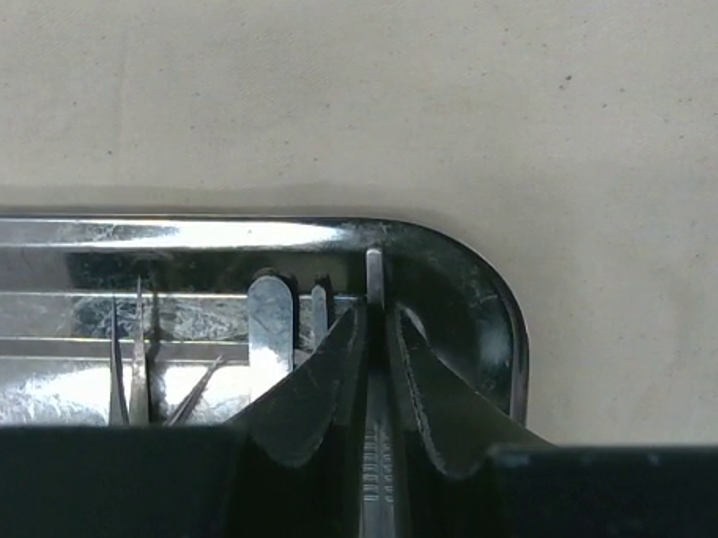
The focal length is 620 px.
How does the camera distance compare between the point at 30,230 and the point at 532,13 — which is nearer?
the point at 532,13

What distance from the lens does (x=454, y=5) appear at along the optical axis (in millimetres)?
132

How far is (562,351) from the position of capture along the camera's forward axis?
150mm

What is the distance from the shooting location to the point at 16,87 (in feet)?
0.48

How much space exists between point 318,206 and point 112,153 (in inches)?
1.99

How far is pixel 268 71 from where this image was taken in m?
0.14

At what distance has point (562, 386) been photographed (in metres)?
0.15

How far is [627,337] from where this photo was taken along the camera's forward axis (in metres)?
0.15

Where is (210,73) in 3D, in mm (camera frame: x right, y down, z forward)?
(-34, -45, 140)

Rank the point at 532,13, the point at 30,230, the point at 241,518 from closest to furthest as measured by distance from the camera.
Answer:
the point at 241,518 → the point at 532,13 → the point at 30,230

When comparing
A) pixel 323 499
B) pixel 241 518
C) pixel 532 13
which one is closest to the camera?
pixel 241 518

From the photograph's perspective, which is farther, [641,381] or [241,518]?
[641,381]

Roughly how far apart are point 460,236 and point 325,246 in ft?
0.10

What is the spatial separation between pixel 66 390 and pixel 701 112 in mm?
169

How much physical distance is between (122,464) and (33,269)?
0.460 feet

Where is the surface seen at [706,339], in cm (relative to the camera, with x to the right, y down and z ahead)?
(8.4, 1.7, 14.7)

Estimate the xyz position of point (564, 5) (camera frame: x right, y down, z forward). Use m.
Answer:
(0.045, -0.057, 0.131)

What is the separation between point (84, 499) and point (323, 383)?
2.64 inches

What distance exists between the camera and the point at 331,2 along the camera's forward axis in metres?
0.13

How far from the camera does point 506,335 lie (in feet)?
0.48

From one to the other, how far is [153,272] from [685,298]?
0.13 meters

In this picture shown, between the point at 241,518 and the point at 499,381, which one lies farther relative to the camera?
the point at 499,381

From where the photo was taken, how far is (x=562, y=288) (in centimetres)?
14.6
